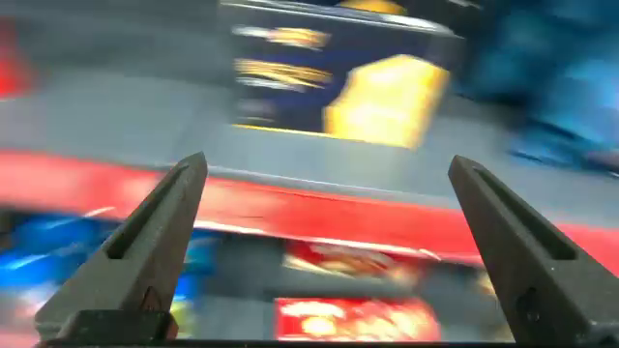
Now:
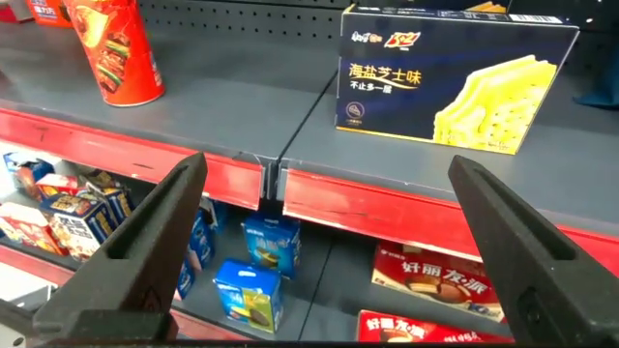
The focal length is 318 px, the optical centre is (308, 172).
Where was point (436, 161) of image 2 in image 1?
[338, 156]
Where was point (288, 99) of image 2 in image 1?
[182, 92]
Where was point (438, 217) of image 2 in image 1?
[338, 214]
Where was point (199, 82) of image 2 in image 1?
[68, 72]
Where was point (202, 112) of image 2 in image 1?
[74, 111]
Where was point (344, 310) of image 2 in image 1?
[262, 299]
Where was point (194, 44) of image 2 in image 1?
[58, 22]
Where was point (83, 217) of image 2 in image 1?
out of view
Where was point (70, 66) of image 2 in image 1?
out of view
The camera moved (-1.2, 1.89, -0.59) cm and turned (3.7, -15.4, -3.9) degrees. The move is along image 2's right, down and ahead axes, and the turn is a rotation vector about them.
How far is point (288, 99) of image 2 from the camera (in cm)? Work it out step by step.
In image 1: (182, 92)
Lens distortion: small
Corrected for the turn = (182, 92) rotated by (-3.7, 15.4, 3.9) degrees = (279, 113)
Parallax in y = 113 - 99 = 14 px
Pixels from centre = 113 - 172 = -59 px
Depth = (focal length · move down - pixels from centre · move ahead) / parallax = (318 · 1.89 - (-59) · (-0.59)) / 14 = (601.02 - 34.81) / 14 = 566.21 / 14 = 40.4 cm
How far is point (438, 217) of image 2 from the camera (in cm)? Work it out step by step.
In image 1: (338, 214)
Lens distortion: small
Corrected for the turn = (338, 214) rotated by (-3.7, 15.4, 3.9) degrees = (426, 244)
Parallax in y = 244 - 217 = 27 px
Pixels from centre = 244 - 172 = 72 px
Depth = (focal length · move down - pixels from centre · move ahead) / parallax = (318 · 1.89 - 72 · (-0.59)) / 27 = (601.02 - (-42.48)) / 27 = 643.5 / 27 = 23.8 cm
